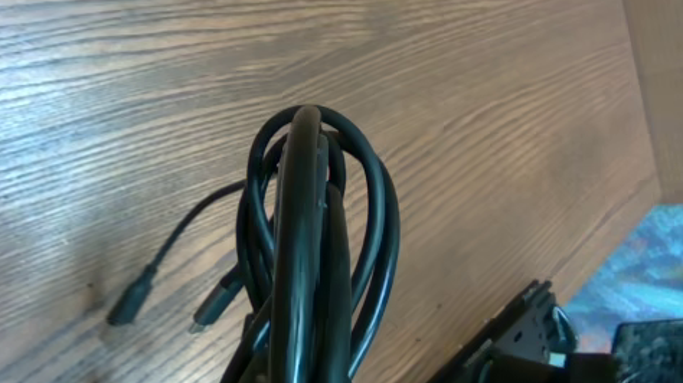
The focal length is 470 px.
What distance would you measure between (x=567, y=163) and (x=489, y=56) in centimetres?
18.7

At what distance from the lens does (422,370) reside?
0.413 m

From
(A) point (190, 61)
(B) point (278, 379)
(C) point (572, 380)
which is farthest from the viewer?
(C) point (572, 380)

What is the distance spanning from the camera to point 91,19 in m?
0.260

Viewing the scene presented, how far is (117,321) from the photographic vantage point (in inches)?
10.09

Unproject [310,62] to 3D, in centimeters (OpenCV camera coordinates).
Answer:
(-2.4, -9.7, 35.7)

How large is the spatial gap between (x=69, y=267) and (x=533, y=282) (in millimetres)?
466

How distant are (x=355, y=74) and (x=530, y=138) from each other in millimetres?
264

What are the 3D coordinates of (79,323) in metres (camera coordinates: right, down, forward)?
(-0.144, 0.072, 0.244)

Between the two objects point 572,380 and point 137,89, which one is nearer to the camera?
point 137,89

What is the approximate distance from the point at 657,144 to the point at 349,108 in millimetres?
636

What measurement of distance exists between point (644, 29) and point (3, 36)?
82.0 cm

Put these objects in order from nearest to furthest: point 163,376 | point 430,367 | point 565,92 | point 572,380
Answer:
1. point 163,376
2. point 572,380
3. point 430,367
4. point 565,92

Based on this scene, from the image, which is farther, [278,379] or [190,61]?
[190,61]

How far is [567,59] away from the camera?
0.616m

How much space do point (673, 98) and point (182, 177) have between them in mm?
762

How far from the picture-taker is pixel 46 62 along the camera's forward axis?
0.244m

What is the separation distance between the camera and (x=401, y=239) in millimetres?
406

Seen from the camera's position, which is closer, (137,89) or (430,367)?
(137,89)

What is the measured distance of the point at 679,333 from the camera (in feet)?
0.561

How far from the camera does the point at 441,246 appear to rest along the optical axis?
1.442 feet

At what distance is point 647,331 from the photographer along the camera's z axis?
17.2cm

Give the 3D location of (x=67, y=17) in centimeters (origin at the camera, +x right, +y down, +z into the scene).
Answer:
(-15.3, -9.7, 25.2)
